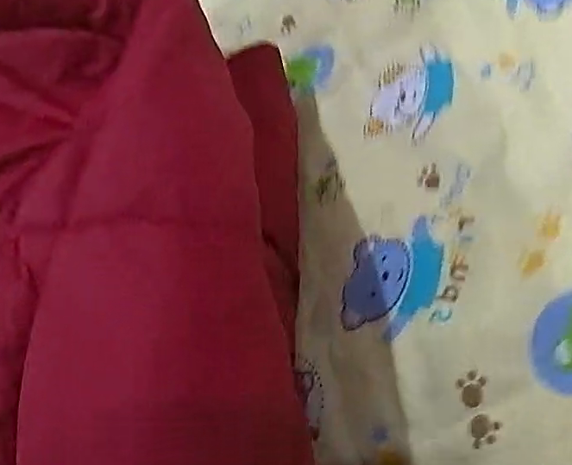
Input: Is distance camera to the spot at pixel column 381, row 68 smaller than 7 cm? Reply YES or NO.
Output: NO.
Input: Depth-wise, which is further back, the spot at pixel column 478, row 383 or the spot at pixel column 464, row 4?
Output: The spot at pixel column 464, row 4.
Input: Compute the norm of the vector from the spot at pixel column 115, row 156 to the spot at pixel column 248, row 274. (Unit: centimetres) A rough figure will do.
Output: Roughly 4 cm.
Input: For this image, is the camera closer to the spot at pixel column 115, row 156 or not, when compared with the spot at pixel column 411, row 195? Reply YES or NO.
Output: YES.
Input: Can you tell how far the spot at pixel column 248, row 274 is from the camera in centimetres? A rough figure will do.
Output: Roughly 11 cm.
